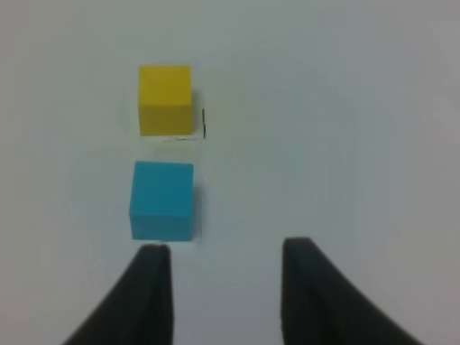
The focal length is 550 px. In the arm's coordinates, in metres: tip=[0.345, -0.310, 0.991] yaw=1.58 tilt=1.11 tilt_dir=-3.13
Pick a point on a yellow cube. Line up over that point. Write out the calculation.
Yellow cube: pixel (164, 90)
Going straight down, the gripper lands: below the picture
Offset right in the picture ≈ -0.022 m
Offset up in the picture ≈ 0.241 m
Picture right, in the arm's axes = (cos(yaw), sin(yaw)) = (cos(1.58), sin(1.58)) = (-0.009, 1.000)
Picture up, in the arm's axes = (-sin(yaw), cos(yaw)) = (-1.000, -0.009)
Move = offset right × picture right + offset up × picture up = -0.022 × (-0.009, 1.000) + 0.241 × (-1.000, -0.009) = (-0.241, -0.024) m
Target = tip + move = (0.345, -0.310) + (-0.241, -0.024) = (0.104, -0.334) m
Distance to move = √((-0.241)² + (-0.024)²) = 0.242 m
Lined up already (within 0.02 m)? 0.242 ≥ 0.02, so no
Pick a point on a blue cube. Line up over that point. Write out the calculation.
Blue cube: pixel (162, 185)
Going straight down, the gripper lands: below the picture
Offset right in the picture ≈ -0.022 m
Offset up in the picture ≈ 0.158 m
Picture right, in the arm's axes = (cos(yaw), sin(yaw)) = (cos(1.58), sin(1.58)) = (-0.009, 1.000)
Picture up, in the arm's axes = (-sin(yaw), cos(yaw)) = (-1.000, -0.009)
Move = offset right × picture right + offset up × picture up = -0.022 × (-0.009, 1.000) + 0.158 × (-1.000, -0.009) = (-0.158, -0.023) m
Target = tip + move = (0.345, -0.310) + (-0.158, -0.023) = (0.187, -0.333) m
Distance to move = √((-0.158)² + (-0.023)²) = 0.160 m
Lined up already (within 0.02 m)? 0.160 ≥ 0.02, so no
